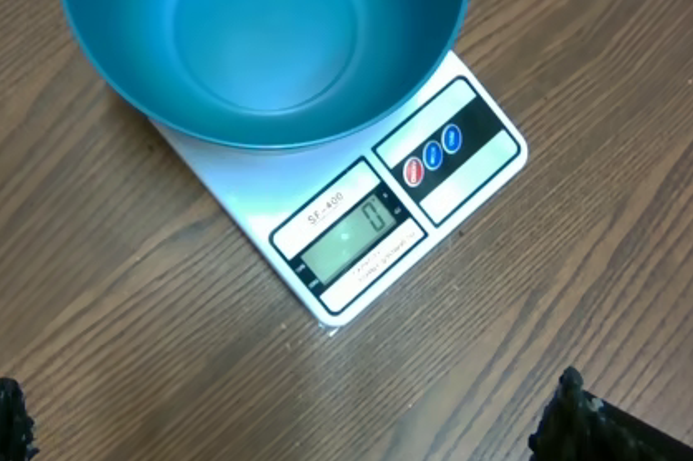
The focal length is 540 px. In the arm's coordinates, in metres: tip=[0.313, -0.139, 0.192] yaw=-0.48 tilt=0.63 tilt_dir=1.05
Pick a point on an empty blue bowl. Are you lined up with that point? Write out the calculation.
Empty blue bowl: pixel (261, 20)
Spot straight below the gripper: (279, 346)
Gap right in the image ≈ -0.012 m
Gap up in the image ≈ 0.166 m
Image right, in the arm's axes = (cos(yaw), sin(yaw)) = (cos(-0.48), sin(-0.48)) = (0.887, -0.462)
Image up, in the arm's axes = (-sin(yaw), cos(yaw)) = (0.462, 0.887)
Move = gap right × image right + gap up × image up = -0.012 × (0.887, -0.462) + 0.166 × (0.462, 0.887) = (0.066, 0.153) m
Goal = tip + move = (0.313, -0.139) + (0.066, 0.153) = (0.379, 0.014) m
Length of the move = √(0.066² + 0.153²) = 0.167 m
Lined up (within 0.02 m)? 0.167 ≥ 0.02, so no
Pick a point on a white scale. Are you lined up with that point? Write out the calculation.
White scale: pixel (400, 219)
Spot straight below the gripper: (279, 346)
Gap right in the image ≈ 0.063 m
Gap up in the image ≈ 0.068 m
Image right, in the arm's axes = (cos(yaw), sin(yaw)) = (cos(-0.48), sin(-0.48)) = (0.887, -0.462)
Image up, in the arm's axes = (-sin(yaw), cos(yaw)) = (0.462, 0.887)
Move = gap right × image right + gap up × image up = 0.063 × (0.887, -0.462) + 0.068 × (0.462, 0.887) = (0.087, 0.031) m
Goal = tip + move = (0.313, -0.139) + (0.087, 0.031) = (0.400, -0.108) m
Length of the move = √(0.087² + 0.031²) = 0.092 m
Lined up (within 0.02 m)? 0.092 ≥ 0.02, so no
